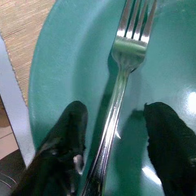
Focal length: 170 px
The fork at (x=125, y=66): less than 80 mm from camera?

No

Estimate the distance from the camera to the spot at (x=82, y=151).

74 mm

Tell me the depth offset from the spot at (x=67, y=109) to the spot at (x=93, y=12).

21 mm

